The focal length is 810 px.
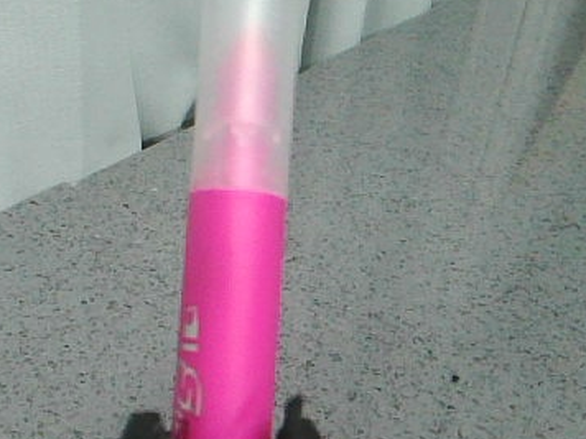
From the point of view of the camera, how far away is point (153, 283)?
1.203 feet

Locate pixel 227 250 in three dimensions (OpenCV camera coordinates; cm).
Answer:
(-0.9, 0.4, 10.8)

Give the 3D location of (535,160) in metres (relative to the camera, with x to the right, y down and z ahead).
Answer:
(0.150, -0.036, 0.522)

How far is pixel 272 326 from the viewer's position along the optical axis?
109 mm

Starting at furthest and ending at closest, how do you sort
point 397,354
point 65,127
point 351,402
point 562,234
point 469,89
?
point 469,89, point 562,234, point 65,127, point 397,354, point 351,402

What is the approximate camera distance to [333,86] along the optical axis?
1.911 feet

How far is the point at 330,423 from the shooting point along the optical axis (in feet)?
1.019

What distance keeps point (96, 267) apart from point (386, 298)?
0.136 metres

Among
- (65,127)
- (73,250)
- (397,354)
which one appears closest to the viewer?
(397,354)

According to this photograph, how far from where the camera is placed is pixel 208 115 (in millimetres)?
117

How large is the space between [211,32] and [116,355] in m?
0.226

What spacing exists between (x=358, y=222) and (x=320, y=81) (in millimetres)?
181

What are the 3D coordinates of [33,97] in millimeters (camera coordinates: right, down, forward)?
(-124, -58, 381)

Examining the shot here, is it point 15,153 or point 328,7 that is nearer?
point 15,153

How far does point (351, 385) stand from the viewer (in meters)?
0.329

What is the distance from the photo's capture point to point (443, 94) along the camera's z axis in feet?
1.941

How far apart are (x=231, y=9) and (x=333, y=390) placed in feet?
0.747

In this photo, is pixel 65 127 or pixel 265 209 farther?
pixel 65 127

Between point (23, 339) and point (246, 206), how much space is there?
243 mm

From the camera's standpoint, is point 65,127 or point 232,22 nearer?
point 232,22

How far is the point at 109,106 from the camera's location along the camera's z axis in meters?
0.427

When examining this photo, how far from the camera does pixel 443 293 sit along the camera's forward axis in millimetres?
392
